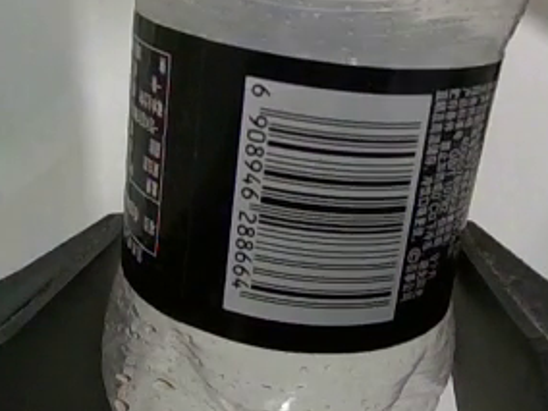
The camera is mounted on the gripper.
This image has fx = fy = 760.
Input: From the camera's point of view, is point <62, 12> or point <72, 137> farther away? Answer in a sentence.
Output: It would be point <72, 137>.
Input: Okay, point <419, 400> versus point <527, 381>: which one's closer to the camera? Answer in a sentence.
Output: Point <527, 381> is the nearer one.
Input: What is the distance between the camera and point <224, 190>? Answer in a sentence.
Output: The camera is 100 millimetres from point <224, 190>.
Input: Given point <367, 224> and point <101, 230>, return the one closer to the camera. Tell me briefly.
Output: Point <367, 224>, I think.
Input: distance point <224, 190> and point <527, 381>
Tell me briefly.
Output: Looks like 44 millimetres.
